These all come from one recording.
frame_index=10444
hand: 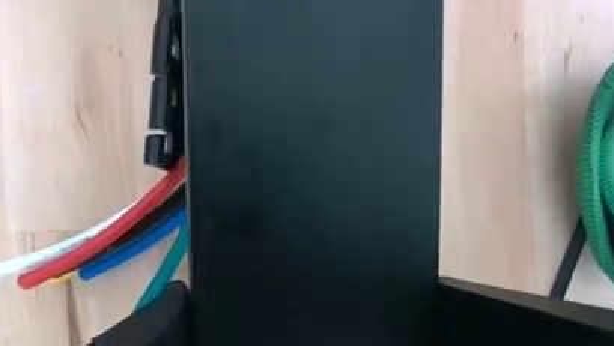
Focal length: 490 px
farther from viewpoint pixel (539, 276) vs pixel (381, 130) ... pixel (539, 276)
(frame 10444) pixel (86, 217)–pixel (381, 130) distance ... 11.0 cm
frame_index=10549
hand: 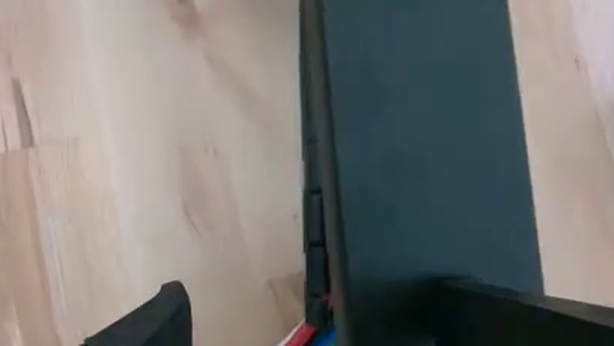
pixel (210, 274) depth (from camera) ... 17.1 cm
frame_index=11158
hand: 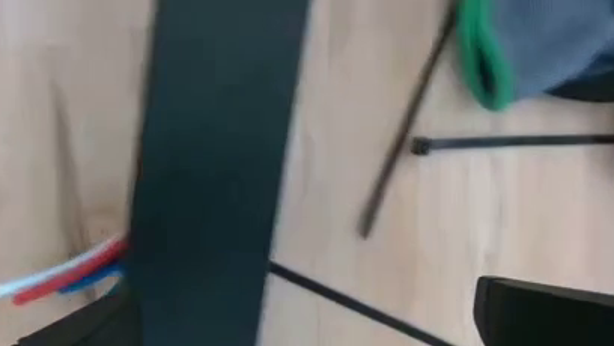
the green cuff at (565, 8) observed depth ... 23.1 cm
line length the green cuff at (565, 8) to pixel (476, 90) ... 5.5 cm
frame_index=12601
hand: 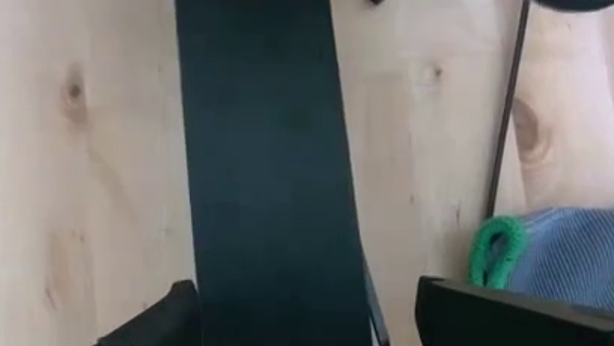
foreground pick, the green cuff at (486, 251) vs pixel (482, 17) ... the green cuff at (486, 251)
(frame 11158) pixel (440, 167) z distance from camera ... 23.5 cm
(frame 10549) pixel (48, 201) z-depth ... 17.3 cm
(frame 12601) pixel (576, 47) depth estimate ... 22.4 cm
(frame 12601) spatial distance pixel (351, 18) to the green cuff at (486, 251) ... 11.2 cm
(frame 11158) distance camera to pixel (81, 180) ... 19.7 cm
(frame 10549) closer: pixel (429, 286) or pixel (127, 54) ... pixel (429, 286)
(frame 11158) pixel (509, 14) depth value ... 22.6 cm
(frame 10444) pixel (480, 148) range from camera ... 17.5 cm
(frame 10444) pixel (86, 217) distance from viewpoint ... 15.8 cm
